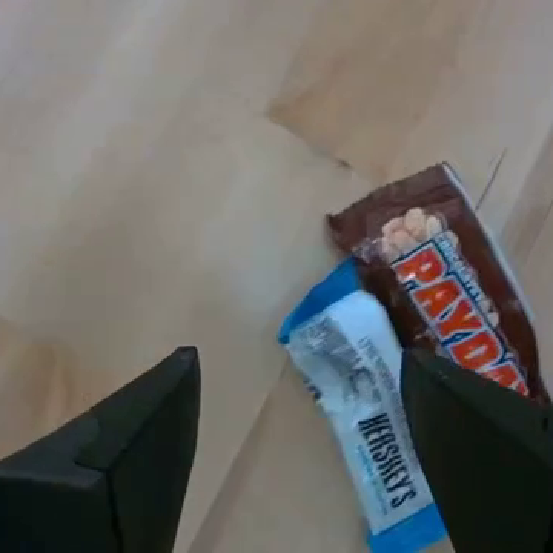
Operator: Left or right of the claw is the blue-and-white bar at column 369, row 423?
Robot: right
Operator: Is the dark brown bar at column 453, row 292 right of the gripper or left of it?
Robot: right
Operator: I need the approach-axis distance from the fingertips to the dark brown bar at column 453, row 292. Report lengths in cm.
Robot: around 3.5 centimeters
Operator: how far up or down should you move the gripper, in its own frame, to line up on the blue-and-white bar at column 369, row 423 (cm)?
Robot: down by 3.0 centimeters
Operator: So how far away from us is the blue-and-white bar at column 369, row 423 in this picture (cm)?
Robot: around 14.0 centimeters
